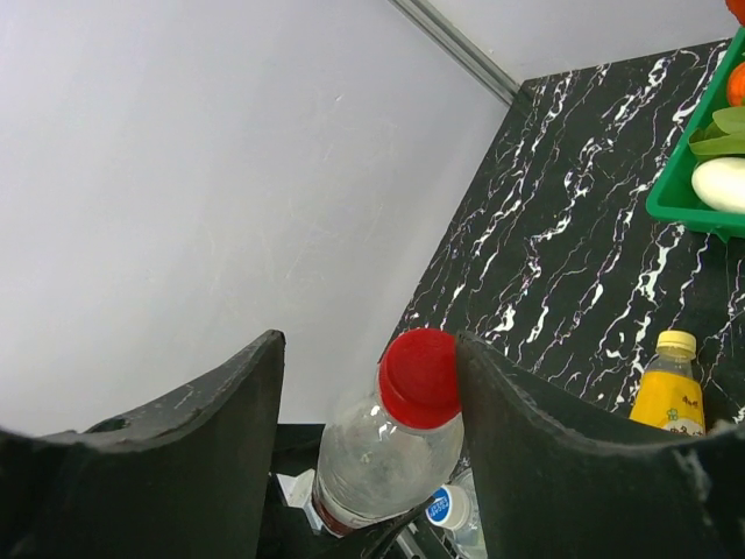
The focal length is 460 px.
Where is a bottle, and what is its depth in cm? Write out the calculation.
Pixel: (391, 448)
Edge pixels: (354, 405), (447, 479)
Size in the image = sqrt((447 - 354)^2 + (479 - 405)^2) = 119 px
Real size ≈ 5.2 cm
Distance from the camera = focal length * real size / size in the image = 460 * 5.2 / 119 = 20.1 cm
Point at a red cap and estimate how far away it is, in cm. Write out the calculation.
Pixel: (417, 381)
Edge pixels: (414, 330), (422, 429)
Size in the image = sqrt((422 - 414)^2 + (429 - 330)^2) = 99 px
Real size ≈ 3.2 cm
Distance from the camera = focal length * real size / size in the image = 460 * 3.2 / 99 = 14.9 cm
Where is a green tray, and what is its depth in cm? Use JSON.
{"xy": [673, 200], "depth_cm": 45.6}
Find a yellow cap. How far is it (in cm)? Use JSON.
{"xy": [671, 338], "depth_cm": 41.8}
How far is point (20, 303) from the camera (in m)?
0.633
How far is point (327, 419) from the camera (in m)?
0.884
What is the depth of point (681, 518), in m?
0.045
